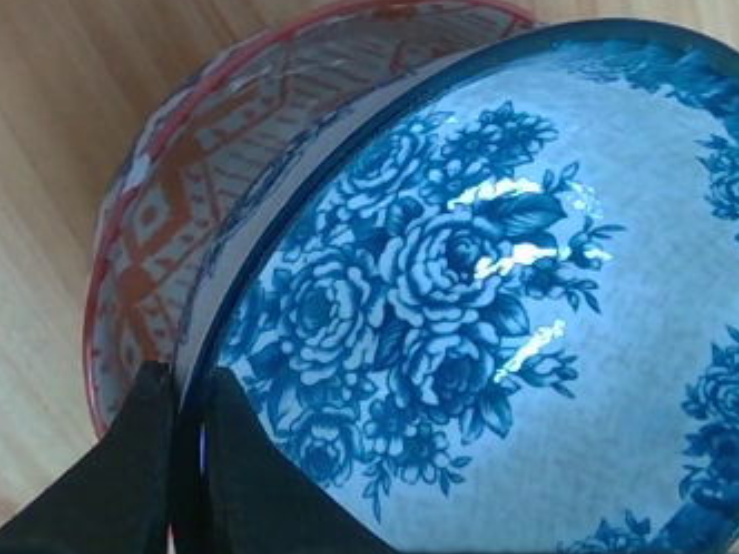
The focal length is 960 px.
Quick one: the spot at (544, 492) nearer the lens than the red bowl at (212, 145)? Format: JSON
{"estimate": false}

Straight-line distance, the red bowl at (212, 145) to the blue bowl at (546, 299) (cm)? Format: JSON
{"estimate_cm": 6.9}

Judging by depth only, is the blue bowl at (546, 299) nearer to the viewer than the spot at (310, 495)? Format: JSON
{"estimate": false}

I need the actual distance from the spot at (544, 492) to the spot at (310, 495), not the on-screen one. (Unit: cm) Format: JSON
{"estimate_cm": 10.3}

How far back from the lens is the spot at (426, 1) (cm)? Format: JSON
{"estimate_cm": 18.2}

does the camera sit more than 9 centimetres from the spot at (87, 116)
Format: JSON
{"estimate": true}

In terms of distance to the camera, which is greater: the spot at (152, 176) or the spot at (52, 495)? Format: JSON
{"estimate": "spot at (152, 176)"}

